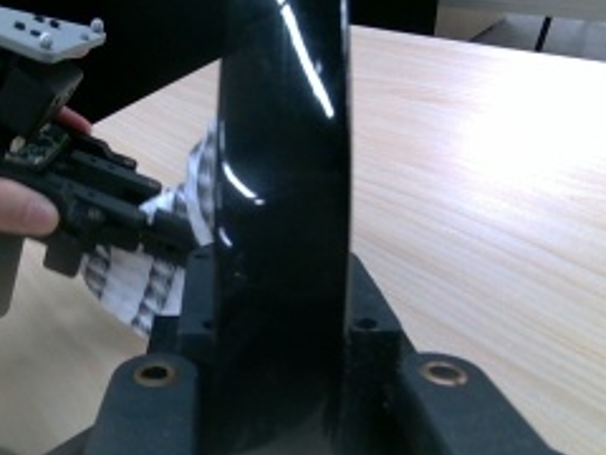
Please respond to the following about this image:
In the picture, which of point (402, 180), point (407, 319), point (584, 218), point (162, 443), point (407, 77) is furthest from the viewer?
point (407, 77)

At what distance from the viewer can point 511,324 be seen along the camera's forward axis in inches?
11.37

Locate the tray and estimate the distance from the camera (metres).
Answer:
(281, 142), 0.065 metres

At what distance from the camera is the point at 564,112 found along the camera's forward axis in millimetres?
438

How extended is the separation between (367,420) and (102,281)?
222mm

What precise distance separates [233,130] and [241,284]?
0.019 meters

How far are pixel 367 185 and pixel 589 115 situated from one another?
0.170 meters

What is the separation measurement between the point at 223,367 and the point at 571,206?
332mm

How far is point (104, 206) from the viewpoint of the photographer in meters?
0.239

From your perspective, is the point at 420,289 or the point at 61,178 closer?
the point at 61,178

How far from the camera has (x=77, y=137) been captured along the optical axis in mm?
273

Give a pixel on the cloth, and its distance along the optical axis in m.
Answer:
[130,284], 0.270 m

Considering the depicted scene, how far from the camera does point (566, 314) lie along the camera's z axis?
0.290 metres

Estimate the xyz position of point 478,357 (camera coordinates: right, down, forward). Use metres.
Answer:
(0.083, 0.063, 0.275)

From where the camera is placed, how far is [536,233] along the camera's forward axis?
33.9cm

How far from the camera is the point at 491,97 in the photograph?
0.472 m

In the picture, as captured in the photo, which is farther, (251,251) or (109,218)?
(109,218)

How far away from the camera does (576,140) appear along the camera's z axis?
40.7cm

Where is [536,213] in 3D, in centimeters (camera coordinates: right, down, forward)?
(13.8, -0.8, 35.3)
